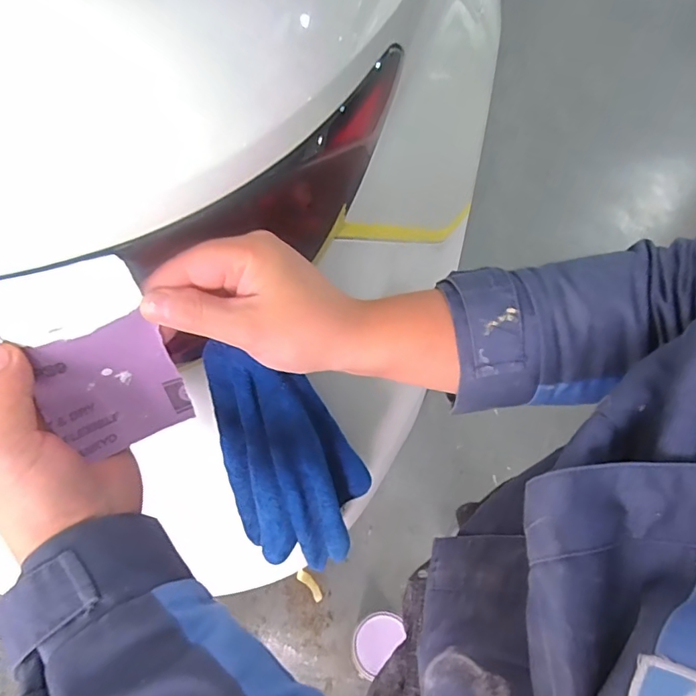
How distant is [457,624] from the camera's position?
319 millimetres

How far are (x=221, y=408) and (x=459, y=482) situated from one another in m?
1.027

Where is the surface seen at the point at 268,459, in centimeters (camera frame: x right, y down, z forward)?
(-6.0, 8.7, 38.7)

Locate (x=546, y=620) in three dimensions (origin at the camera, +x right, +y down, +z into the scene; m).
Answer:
(0.084, 0.115, 0.197)

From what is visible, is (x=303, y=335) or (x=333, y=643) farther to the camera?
(x=333, y=643)

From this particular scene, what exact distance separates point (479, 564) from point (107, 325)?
0.895 feet

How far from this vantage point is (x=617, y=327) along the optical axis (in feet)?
0.967

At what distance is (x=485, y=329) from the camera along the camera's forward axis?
0.292 metres

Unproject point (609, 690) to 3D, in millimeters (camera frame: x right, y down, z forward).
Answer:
(98, 129, 172)

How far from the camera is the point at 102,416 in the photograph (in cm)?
30.6

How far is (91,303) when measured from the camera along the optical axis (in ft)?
0.892

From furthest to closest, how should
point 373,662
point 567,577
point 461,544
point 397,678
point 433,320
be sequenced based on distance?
point 373,662
point 397,678
point 461,544
point 433,320
point 567,577

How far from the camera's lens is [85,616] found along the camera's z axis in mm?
230

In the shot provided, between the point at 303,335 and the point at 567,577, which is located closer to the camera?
the point at 567,577

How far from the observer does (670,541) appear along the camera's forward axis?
0.661ft

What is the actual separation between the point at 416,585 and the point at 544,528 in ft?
1.025

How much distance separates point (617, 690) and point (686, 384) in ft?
0.421

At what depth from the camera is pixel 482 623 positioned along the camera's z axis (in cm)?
30.2

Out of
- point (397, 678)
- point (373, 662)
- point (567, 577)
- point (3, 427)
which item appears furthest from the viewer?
point (373, 662)

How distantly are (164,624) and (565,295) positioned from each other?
28.0 cm

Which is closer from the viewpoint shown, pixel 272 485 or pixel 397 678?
pixel 272 485

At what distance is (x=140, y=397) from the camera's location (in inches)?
12.33
